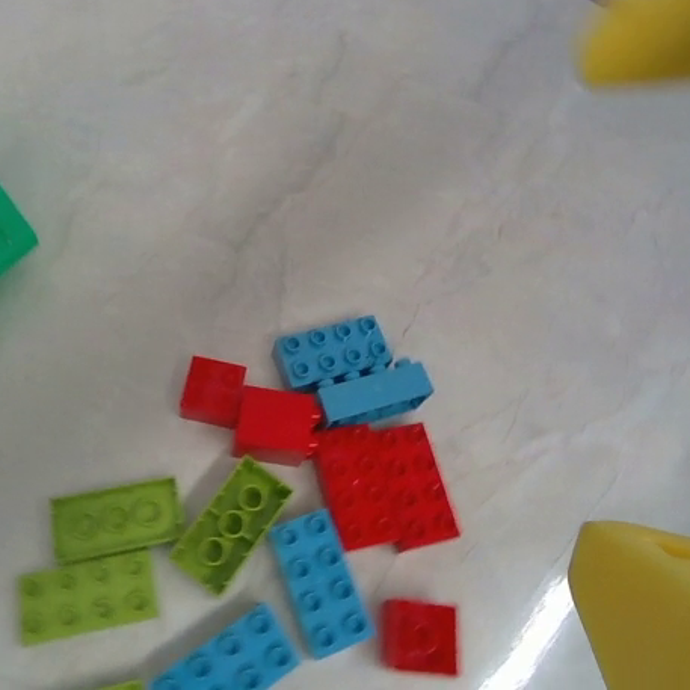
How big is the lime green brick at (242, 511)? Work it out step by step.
Physical span ≈ 6.2 cm
Opposite edges: (193, 576), (271, 474)
Apparent span = sqrt((271 - 193)^2 + (576 - 474)^2) = 128 px
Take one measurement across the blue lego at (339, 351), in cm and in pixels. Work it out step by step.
Physical span ≈ 6.4 cm
Opposite edges: (280, 368), (384, 339)
Apparent span = sqrt((384 - 280)^2 + (368 - 339)^2) = 108 px
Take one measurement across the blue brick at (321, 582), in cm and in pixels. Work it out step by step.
Physical span ≈ 3.1 cm
Opposite edges: (290, 595), (349, 572)
Apparent span = sqrt((349 - 290)^2 + (595 - 572)^2) = 63 px
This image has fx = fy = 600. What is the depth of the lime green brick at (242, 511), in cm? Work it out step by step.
Distance from the camera = focal length * physical span / apparent span = 600 * 6.2 / 128 = 29.1 cm
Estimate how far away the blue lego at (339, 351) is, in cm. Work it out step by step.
Distance from the camera = focal length * physical span / apparent span = 600 * 6.4 / 108 = 35.6 cm
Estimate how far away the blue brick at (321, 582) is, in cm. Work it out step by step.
Distance from the camera = focal length * physical span / apparent span = 600 * 3.1 / 63 = 29.5 cm
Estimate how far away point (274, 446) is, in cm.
30.3
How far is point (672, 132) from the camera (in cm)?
50.0
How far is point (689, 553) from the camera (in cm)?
7.7
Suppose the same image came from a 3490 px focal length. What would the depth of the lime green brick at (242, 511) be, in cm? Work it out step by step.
Distance from the camera = focal length * physical span / apparent span = 3490 * 6.2 / 128 = 169.0 cm
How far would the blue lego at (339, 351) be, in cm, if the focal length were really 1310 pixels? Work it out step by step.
Distance from the camera = focal length * physical span / apparent span = 1310 * 6.4 / 108 = 77.6 cm
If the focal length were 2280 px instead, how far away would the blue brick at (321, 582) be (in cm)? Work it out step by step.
Distance from the camera = focal length * physical span / apparent span = 2280 * 3.1 / 63 = 112.2 cm
